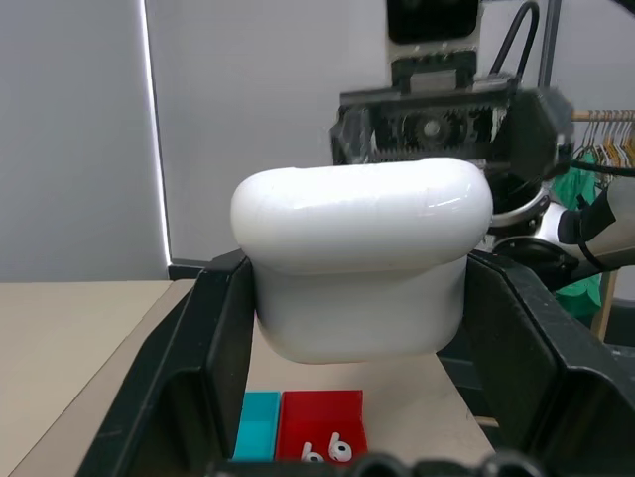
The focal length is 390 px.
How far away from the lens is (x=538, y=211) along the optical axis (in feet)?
0.994

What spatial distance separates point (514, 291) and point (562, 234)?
0.290 metres

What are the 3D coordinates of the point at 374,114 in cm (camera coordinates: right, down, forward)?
(2.4, -5.3, 16.4)

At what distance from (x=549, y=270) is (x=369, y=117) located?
24.3 centimetres

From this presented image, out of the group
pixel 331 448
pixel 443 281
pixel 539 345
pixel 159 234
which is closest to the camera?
pixel 539 345

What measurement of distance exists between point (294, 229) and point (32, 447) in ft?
1.327

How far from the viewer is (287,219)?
0.247 feet

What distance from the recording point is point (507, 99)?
0.500 ft

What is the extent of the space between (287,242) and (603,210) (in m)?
0.319

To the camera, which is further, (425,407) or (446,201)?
(425,407)

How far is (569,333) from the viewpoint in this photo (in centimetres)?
6.2

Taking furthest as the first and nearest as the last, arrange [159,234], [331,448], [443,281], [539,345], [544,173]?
1. [159,234]
2. [331,448]
3. [544,173]
4. [443,281]
5. [539,345]

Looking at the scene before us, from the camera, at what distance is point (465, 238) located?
0.076 metres

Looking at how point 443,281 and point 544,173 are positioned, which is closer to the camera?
point 443,281

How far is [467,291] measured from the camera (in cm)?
9.3

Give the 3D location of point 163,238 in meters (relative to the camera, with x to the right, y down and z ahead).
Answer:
(-0.510, -0.009, 1.293)

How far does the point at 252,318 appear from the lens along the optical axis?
0.096 meters

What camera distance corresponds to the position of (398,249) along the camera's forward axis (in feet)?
0.250

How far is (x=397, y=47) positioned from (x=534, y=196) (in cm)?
17.9

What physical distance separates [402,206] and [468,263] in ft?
0.095

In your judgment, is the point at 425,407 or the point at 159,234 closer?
the point at 425,407

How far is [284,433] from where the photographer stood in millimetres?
326

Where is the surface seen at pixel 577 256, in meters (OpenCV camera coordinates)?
(0.210, 0.013, 0.311)
